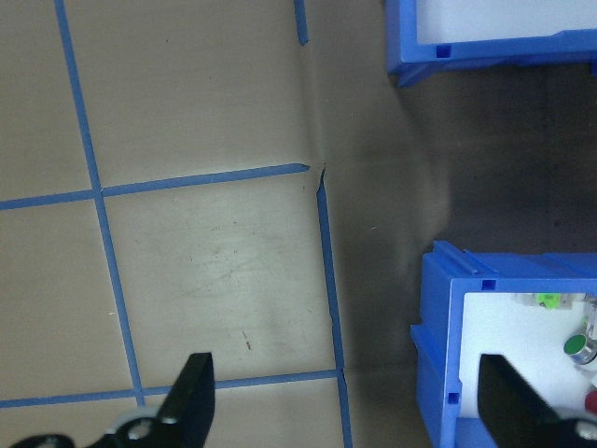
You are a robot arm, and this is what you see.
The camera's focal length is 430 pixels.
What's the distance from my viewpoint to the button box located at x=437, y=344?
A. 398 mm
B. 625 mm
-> A.
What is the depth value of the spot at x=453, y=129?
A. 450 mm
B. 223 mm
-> A.
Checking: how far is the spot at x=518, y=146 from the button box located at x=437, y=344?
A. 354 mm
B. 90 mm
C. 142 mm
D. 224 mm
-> D.
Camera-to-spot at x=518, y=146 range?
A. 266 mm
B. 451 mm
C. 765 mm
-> B.
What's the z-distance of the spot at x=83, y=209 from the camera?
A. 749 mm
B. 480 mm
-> B.
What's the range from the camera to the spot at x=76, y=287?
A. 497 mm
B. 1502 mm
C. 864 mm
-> A.
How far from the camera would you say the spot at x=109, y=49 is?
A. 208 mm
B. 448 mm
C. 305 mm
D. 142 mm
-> B.
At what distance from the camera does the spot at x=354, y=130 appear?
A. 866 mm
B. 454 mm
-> B.
